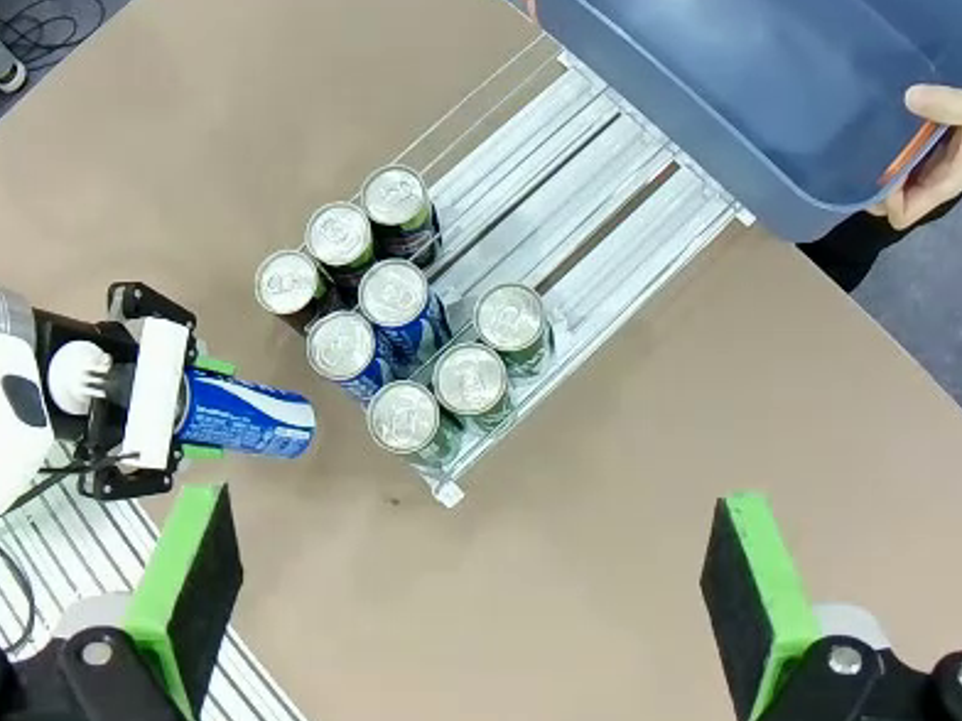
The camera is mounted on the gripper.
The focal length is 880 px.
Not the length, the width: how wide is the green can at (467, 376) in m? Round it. The green can at (467, 376): about 0.05 m.
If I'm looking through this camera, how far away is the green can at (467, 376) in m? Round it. 0.61 m, roughly.
